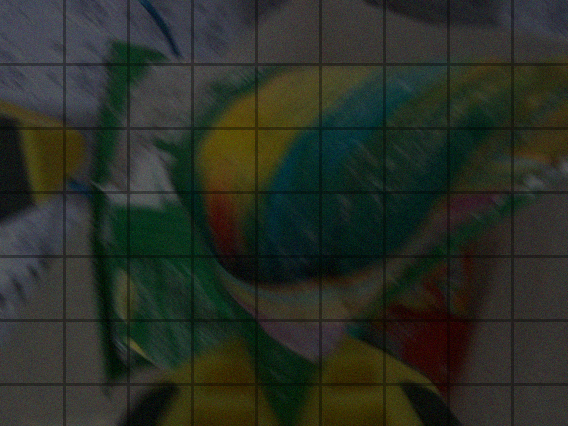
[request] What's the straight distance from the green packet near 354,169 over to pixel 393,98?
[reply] 0.7 inches
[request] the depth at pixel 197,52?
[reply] 19.7 inches
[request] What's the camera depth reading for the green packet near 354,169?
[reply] 2.3 inches
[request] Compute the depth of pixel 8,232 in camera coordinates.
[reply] 18.9 inches
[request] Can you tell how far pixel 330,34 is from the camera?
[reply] 8.6 inches
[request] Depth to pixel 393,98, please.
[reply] 2.5 inches
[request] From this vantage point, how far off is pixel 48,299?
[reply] 6.5 inches
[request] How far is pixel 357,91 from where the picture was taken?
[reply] 2.6 inches
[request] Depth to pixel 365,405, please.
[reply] 2.3 inches
